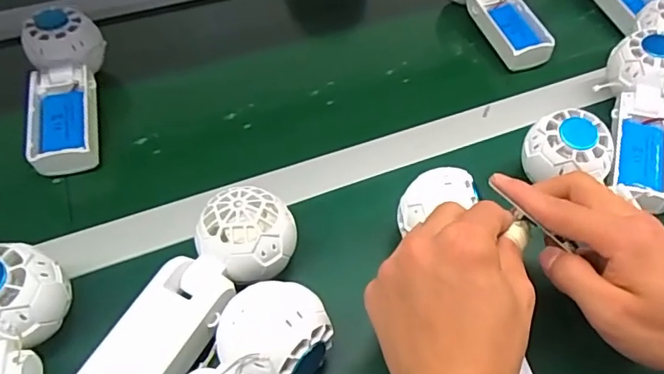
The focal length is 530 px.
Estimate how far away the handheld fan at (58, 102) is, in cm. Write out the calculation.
Opposite edges: (60, 6), (66, 175)
Actual size ≈ 14.7 cm
Size in the image = √((66 - 60)² + (175 - 6)²) = 169 px
Depth = focal length · actual size / size in the image = 530 · 14.7 / 169 = 46.1 cm
